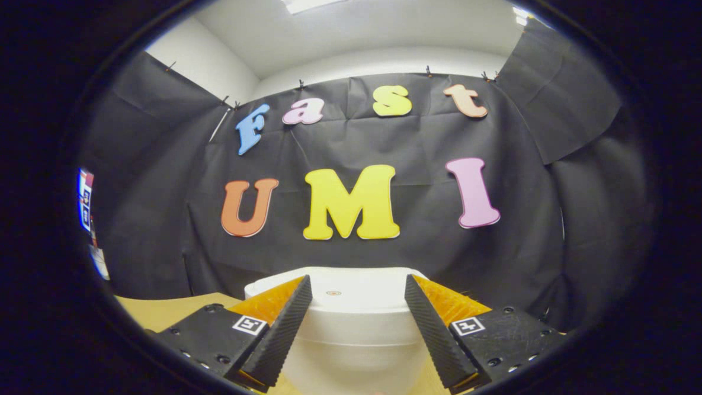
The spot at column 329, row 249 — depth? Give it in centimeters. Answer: The spot at column 329, row 249 appears at a camera distance of 66.4 centimeters.
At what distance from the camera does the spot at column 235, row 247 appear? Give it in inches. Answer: The z-distance from the camera to the spot at column 235, row 247 is 27.9 inches.
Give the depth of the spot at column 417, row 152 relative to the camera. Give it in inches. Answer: The camera sees the spot at column 417, row 152 at a depth of 28.1 inches.
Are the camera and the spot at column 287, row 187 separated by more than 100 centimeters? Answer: No
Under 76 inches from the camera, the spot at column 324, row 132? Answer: Yes
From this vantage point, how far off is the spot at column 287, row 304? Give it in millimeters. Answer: Looking through the camera, the spot at column 287, row 304 is about 101 millimeters away.
